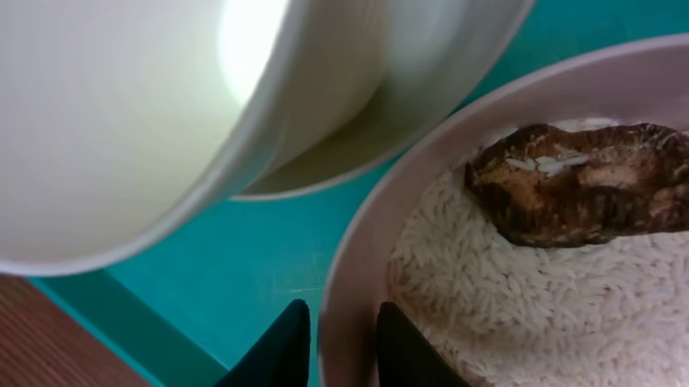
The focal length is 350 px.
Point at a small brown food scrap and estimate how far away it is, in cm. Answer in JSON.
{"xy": [582, 184], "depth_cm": 8.5}
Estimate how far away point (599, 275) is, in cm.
9.8
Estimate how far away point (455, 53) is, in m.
0.098
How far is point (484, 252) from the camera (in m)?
0.103
